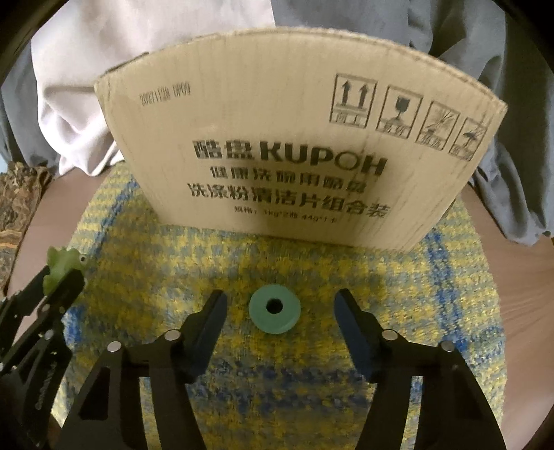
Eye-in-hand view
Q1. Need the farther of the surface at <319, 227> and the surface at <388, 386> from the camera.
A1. surface at <319, 227>

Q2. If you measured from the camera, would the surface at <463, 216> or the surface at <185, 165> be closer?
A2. surface at <185, 165>

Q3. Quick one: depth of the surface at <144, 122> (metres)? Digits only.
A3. 0.090

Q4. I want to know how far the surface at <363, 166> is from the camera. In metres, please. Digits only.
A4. 0.099

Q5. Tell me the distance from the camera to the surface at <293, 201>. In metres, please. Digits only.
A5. 0.133

